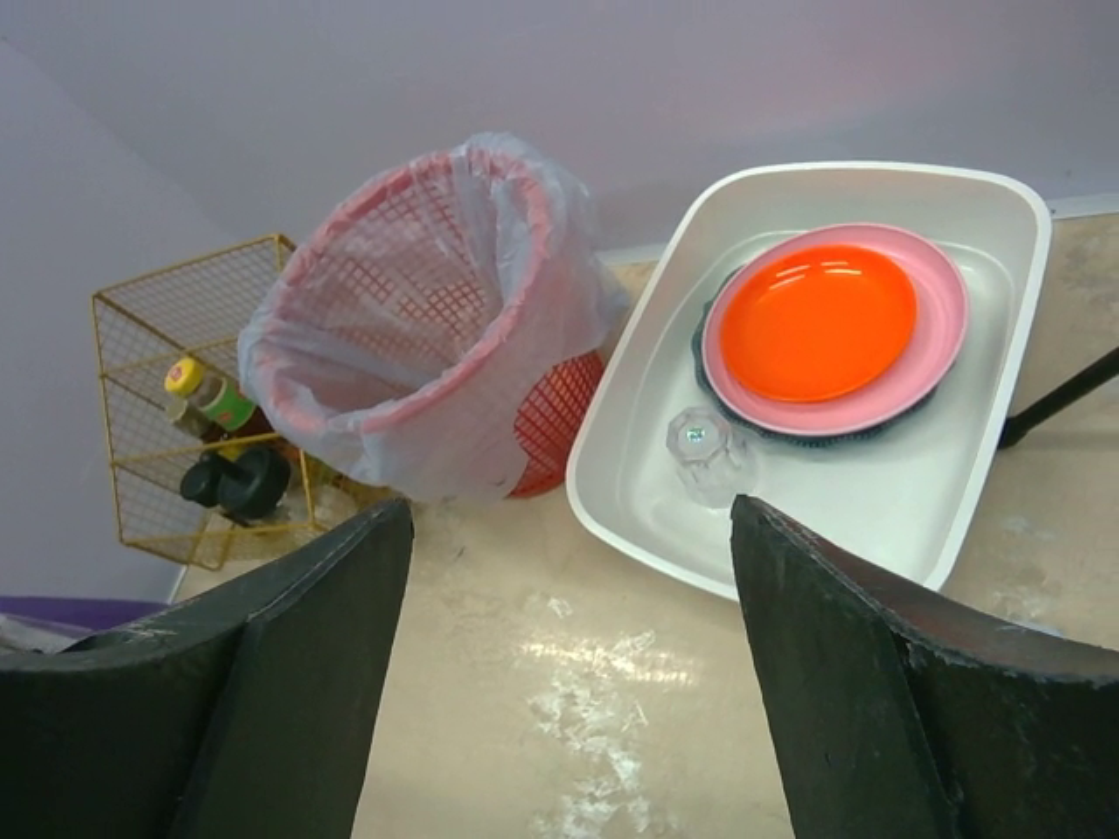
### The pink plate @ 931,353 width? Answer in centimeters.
Probably around 19.7 centimeters.

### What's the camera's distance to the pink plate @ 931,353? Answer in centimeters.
Roughly 49.2 centimeters.

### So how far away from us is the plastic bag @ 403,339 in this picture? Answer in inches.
Estimated at 24.9 inches.

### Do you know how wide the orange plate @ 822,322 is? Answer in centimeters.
About 14.9 centimeters across.

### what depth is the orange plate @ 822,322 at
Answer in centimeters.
Around 54.7 centimeters.

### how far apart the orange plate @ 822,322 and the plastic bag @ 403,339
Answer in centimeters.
Looks like 36.6 centimeters.

